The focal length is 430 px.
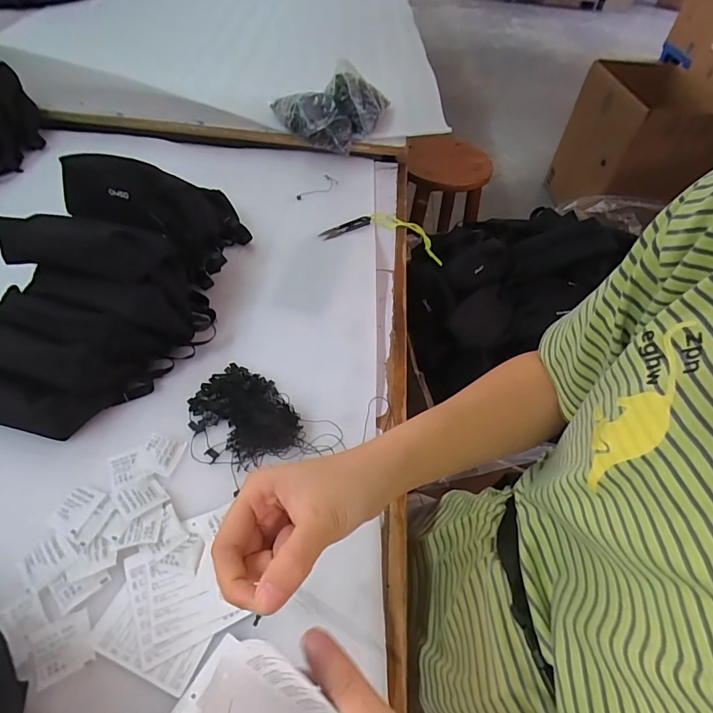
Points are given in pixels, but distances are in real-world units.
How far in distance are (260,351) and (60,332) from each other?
0.207m

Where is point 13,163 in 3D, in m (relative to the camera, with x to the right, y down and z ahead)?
(-0.584, -0.329, 0.733)

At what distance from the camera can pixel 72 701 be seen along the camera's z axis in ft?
1.023

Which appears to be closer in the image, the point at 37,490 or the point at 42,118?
the point at 37,490

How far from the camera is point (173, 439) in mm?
444

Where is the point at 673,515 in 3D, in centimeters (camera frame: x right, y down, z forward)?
(15.4, 7.7, 21.0)

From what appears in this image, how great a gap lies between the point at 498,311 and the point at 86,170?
27.89 inches

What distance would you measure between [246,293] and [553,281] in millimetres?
649

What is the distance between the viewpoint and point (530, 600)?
28.9 cm

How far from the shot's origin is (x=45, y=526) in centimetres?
38.4

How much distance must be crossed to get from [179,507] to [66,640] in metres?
0.120

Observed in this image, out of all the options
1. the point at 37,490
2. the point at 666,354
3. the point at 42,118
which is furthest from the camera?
the point at 42,118

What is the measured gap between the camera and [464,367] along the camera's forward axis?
804 mm

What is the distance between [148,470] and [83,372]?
121 millimetres

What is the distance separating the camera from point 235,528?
0.236 m

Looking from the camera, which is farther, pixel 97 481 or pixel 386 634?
pixel 97 481

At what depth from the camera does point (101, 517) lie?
38.6 cm

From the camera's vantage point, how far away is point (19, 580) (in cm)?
35.5

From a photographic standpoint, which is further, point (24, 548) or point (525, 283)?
point (525, 283)

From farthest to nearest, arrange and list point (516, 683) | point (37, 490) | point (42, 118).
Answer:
point (42, 118) → point (37, 490) → point (516, 683)

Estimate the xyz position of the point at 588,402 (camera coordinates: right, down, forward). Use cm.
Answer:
(15.8, 3.1, 29.4)

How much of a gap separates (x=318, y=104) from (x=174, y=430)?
630mm

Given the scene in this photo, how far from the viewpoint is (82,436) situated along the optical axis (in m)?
0.439
